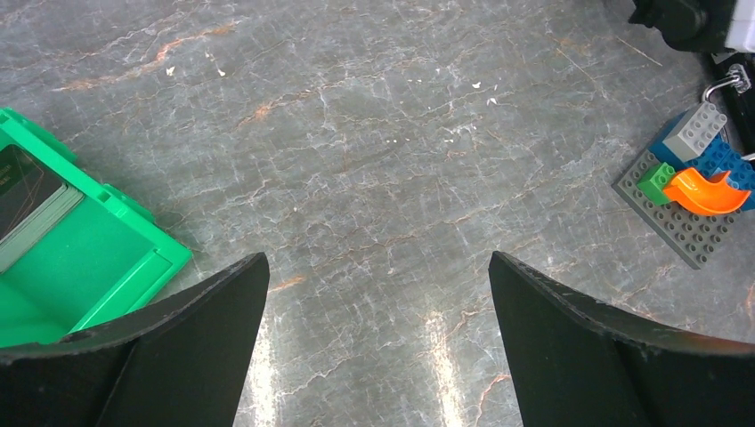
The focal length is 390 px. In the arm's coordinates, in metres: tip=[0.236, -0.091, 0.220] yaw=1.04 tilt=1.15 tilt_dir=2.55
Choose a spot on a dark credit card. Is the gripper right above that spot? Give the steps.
Dark credit card: pixel (29, 182)
Where the gripper would land: (346, 296)
Gap right in the image: about -0.250 m
Gap up in the image: about 0.083 m
Image right, in the arm's axes = (cos(yaw), sin(yaw)) = (cos(1.04), sin(1.04)) = (0.506, 0.862)
Image up, in the arm's axes = (-sin(yaw), cos(yaw)) = (-0.862, 0.506)
Move = gap right * image right + gap up * image up = -0.250 * (0.506, 0.862) + 0.083 * (-0.862, 0.506) = (-0.198, -0.174) m
Target = tip + move = (0.236, -0.091) + (-0.198, -0.174) = (0.038, -0.265) m
Length of the move = sqrt((-0.198)^2 + (-0.174)^2) = 0.264 m
Lined up (within 0.02 m)? 0.264 >= 0.02, so no
